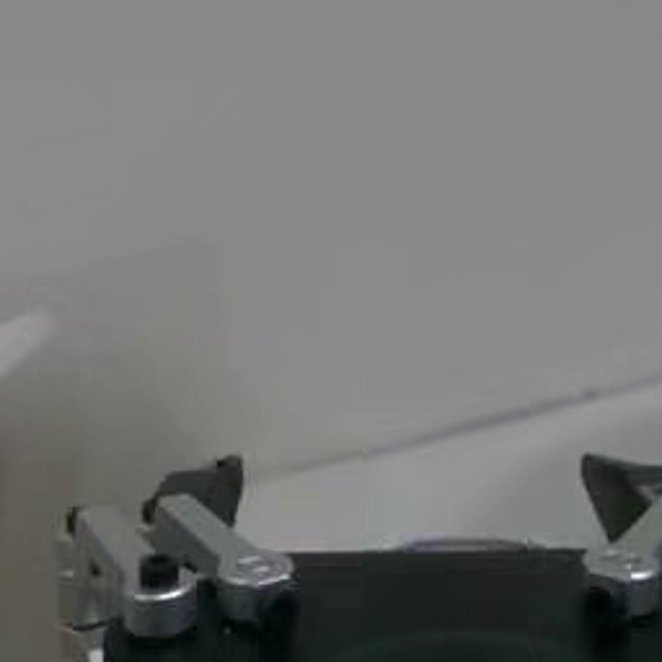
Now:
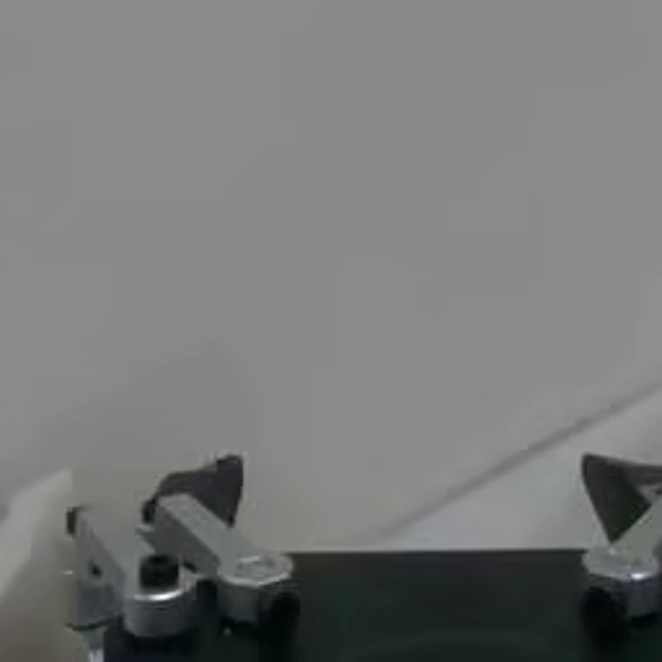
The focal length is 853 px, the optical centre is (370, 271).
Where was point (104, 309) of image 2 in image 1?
[122, 170]
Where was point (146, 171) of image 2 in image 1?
[197, 47]
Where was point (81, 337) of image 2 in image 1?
[92, 191]
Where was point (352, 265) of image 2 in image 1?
[372, 192]
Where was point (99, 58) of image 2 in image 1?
out of view
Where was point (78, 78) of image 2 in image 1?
out of view
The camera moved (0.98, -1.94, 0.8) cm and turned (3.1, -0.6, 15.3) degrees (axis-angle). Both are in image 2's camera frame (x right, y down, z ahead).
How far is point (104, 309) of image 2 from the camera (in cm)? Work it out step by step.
Match in image 1: (122, 170)
Lens distortion: small
With the camera's turn undone = (122, 170) rotated by (-3.1, 0.6, -15.3) degrees = (121, 284)
Parallax in y = 284 − 309 = -25 px
Pixels from centre = 284 − 271 = 13 px
Depth = (focal length × move down − pixels from centre × move ahead) ÷ parallax = (853 × (-1.94) − 13 × 0.8) ÷ (-25) = (-1654.82 − 10.4) ÷ (-25) = -1665.22 ÷ (-25) = 66.6 cm
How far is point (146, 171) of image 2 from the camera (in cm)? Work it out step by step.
Match in image 1: (197, 47)
Lens distortion: small
With the camera's turn undone = (197, 47) rotated by (-3.1, 0.6, -15.3) degrees = (162, 147)
Parallax in y = 147 − 171 = -24 px
Pixels from centre = 147 − 271 = -124 px
Depth = (focal length × move down − pixels from centre × move ahead) ÷ parallax = (853 × (-1.94) − (-124) × 0.8) ÷ (-24) = (-1654.82 − (-99.2)) ÷ (-24) = -1555.62 ÷ (-24) = 64.8 cm
